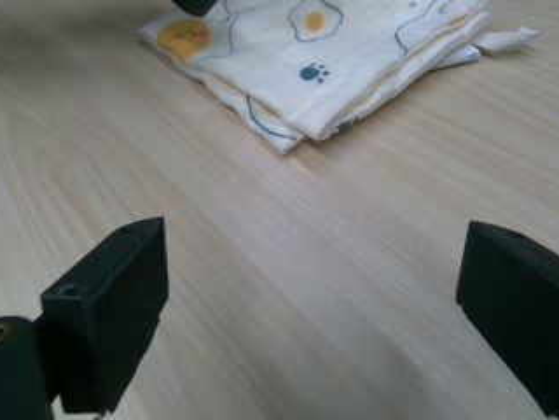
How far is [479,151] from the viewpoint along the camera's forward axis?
17.3 cm

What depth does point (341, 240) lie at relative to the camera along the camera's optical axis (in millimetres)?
149

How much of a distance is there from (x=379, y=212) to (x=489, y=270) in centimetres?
7.3

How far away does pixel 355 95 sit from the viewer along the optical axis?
172mm

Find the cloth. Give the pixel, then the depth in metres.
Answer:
[317,53], 0.199 metres

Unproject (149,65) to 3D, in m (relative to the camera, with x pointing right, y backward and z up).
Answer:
(-0.077, -0.223, 0.085)

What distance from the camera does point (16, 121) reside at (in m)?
0.199

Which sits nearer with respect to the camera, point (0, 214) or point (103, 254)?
point (103, 254)

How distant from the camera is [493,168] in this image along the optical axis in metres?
0.167

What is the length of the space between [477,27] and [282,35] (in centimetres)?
10.7

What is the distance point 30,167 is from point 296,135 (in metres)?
0.128

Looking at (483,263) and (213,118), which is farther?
(213,118)

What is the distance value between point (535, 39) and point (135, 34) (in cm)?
24.4

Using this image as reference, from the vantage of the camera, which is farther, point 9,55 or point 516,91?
point 9,55

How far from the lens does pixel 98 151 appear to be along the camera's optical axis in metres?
0.183

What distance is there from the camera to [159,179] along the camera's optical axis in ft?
0.562

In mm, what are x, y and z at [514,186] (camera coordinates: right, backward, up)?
(99, -161, 10)

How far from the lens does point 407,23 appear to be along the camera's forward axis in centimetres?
20.7
